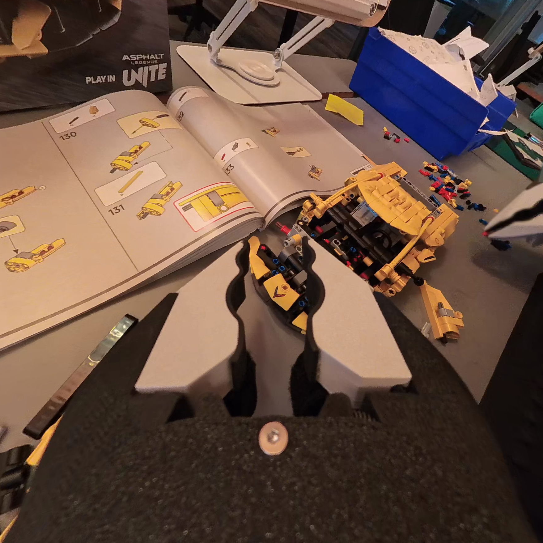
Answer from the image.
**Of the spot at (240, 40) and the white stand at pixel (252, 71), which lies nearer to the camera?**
The white stand at pixel (252, 71)

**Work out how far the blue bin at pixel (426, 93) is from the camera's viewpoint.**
Approx. 437 millimetres

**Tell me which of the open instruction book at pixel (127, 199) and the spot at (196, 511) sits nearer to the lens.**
The spot at (196, 511)

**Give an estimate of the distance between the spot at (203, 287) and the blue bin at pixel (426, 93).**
Approx. 566 millimetres

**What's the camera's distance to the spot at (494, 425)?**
Approx. 194 millimetres

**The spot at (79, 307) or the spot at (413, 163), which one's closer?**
The spot at (79, 307)

